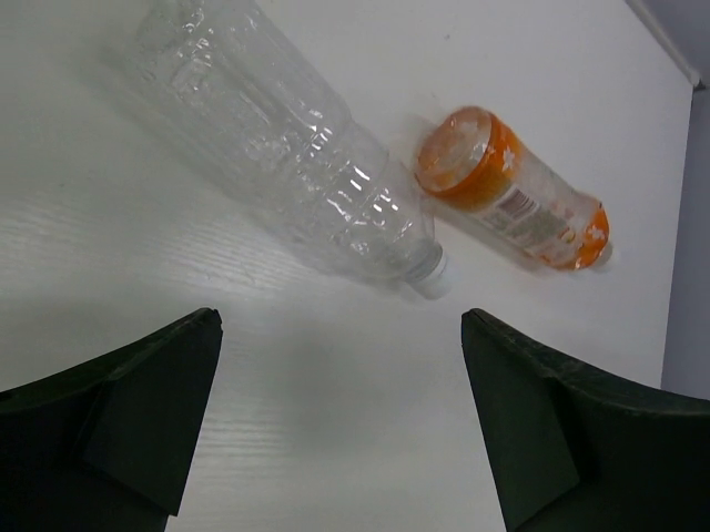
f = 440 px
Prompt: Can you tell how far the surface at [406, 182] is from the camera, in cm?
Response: 23.9cm

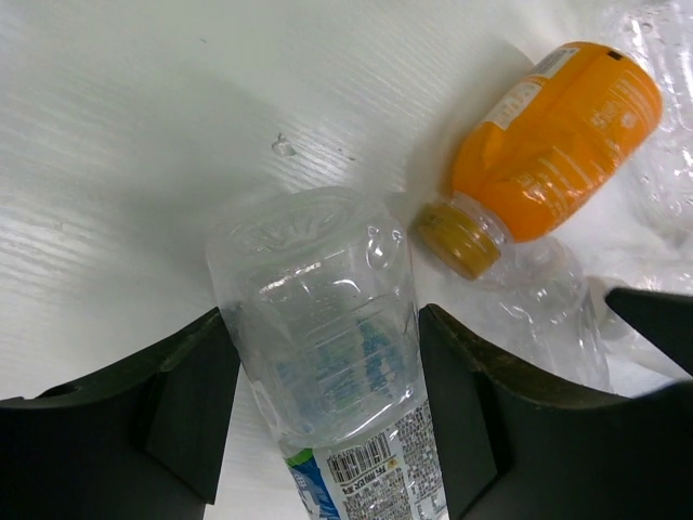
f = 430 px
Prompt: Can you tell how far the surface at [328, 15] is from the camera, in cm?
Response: 18.1cm

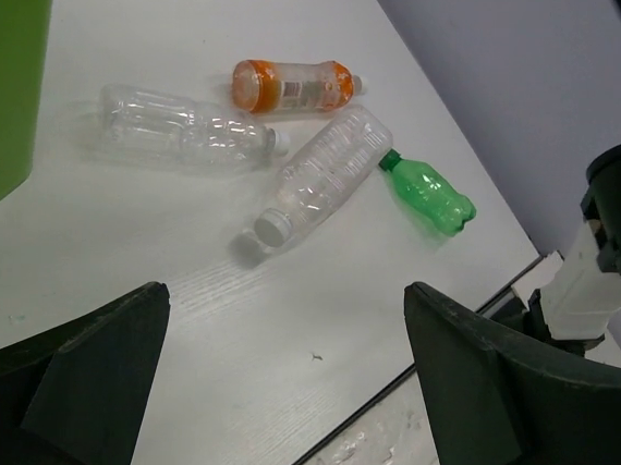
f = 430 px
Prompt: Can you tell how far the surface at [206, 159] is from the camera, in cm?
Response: 49.1cm

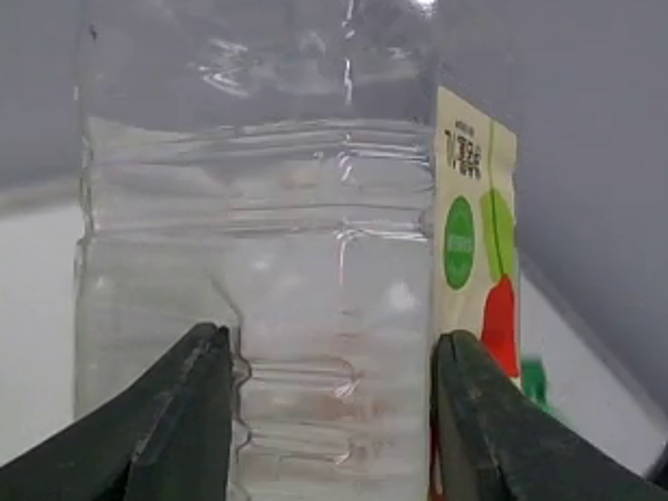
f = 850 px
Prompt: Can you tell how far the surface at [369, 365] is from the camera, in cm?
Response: 13.8cm

